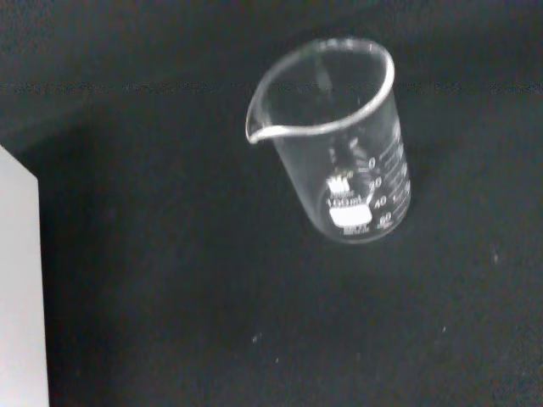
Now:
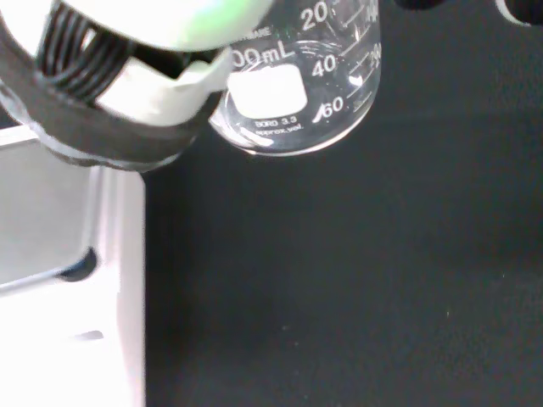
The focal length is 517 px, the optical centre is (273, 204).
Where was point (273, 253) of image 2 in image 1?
[224, 232]
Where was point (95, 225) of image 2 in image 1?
out of view
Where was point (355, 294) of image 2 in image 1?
[350, 264]
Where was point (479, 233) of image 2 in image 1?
[510, 129]
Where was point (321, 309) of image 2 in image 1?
[306, 299]
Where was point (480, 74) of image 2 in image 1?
out of view
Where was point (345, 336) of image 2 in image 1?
[348, 332]
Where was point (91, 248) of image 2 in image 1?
out of view
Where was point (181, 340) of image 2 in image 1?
[112, 394]
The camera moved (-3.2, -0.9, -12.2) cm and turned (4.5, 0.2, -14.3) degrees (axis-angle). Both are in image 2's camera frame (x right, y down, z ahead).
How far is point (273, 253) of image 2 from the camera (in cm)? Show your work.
In image 1: (224, 232)
Lens distortion: small
Without the rotation = (224, 232) rotated by (-4.5, -0.2, 14.3) degrees = (211, 259)
Disparity in x = 211 - 273 = -62 px
Pixels from centre = 211 - 273 = -62 px
Depth = (focal length * move right - pixels from centre * move ahead) / disparity = (517 * (-3.2) - (-62) * (-12.2)) / (-62) = (-1654.4 - 756.4) / (-62) = -2410.8 / (-62) = 38.9 cm
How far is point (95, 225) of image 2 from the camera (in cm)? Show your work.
In image 1: out of view, so can't triangulate
Depth by eye ≈ 34.3 cm
